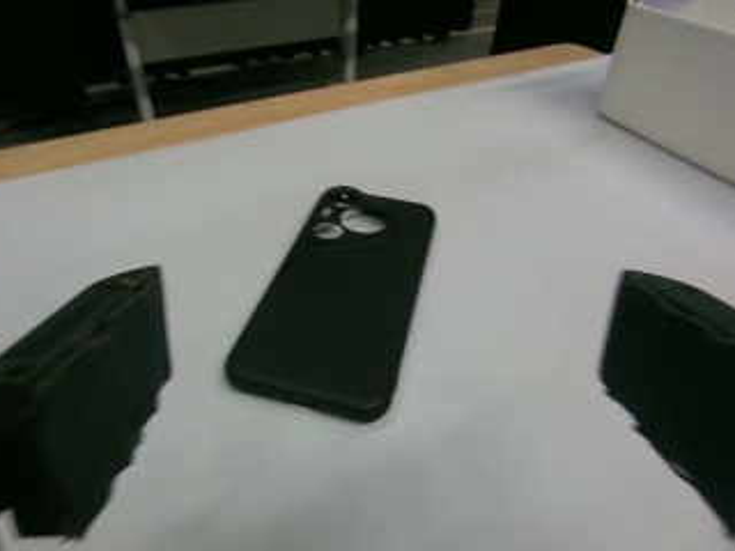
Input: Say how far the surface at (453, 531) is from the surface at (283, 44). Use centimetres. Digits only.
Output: 229.6
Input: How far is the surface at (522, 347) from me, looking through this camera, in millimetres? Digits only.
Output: 254
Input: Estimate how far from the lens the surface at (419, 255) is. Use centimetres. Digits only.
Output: 28.7
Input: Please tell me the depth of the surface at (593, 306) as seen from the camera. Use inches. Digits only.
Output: 11.0
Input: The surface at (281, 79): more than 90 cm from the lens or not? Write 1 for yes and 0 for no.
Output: 1
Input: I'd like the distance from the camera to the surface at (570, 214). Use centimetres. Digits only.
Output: 34.7
